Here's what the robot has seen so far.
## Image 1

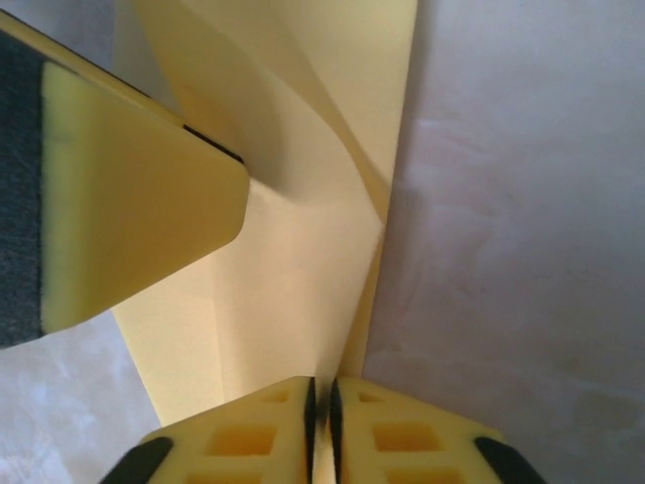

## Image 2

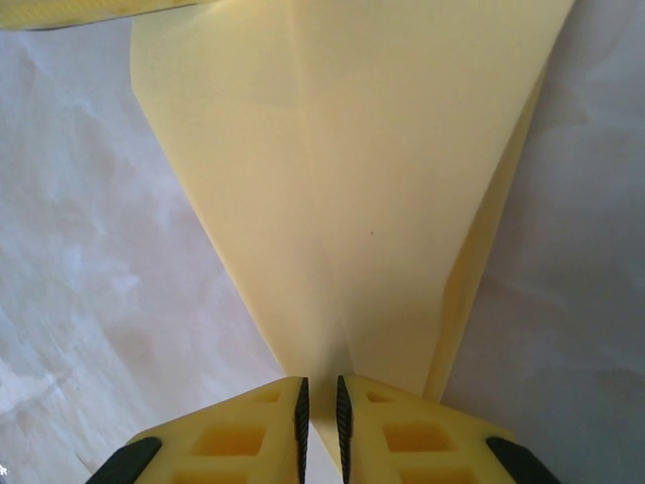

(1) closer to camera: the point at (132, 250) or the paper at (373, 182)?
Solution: the paper at (373, 182)
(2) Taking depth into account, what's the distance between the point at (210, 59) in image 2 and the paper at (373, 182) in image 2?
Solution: 5.0 cm
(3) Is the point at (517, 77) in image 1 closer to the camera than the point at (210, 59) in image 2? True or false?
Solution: true
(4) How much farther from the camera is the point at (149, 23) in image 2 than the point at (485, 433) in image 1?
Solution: 3.5 cm
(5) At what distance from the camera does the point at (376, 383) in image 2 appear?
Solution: 8.4 cm
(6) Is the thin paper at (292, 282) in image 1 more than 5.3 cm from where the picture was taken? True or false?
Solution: true
